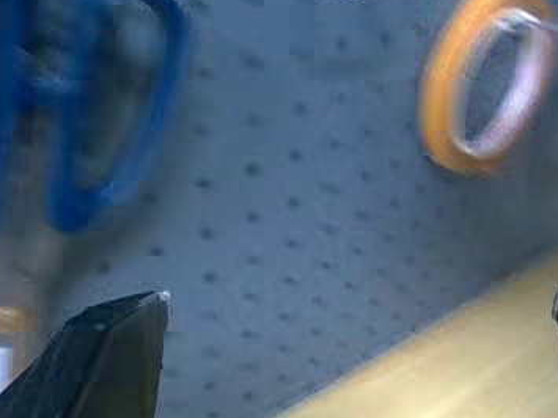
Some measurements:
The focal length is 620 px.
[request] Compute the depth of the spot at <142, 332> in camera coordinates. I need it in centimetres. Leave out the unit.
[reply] 9.3
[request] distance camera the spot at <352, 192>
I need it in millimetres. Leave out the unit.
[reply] 323
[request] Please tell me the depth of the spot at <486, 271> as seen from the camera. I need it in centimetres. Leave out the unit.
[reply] 46.0
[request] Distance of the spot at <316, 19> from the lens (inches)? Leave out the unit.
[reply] 10.2
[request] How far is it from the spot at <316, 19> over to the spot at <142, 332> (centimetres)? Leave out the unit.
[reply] 19.4
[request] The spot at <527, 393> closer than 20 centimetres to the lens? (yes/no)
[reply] no
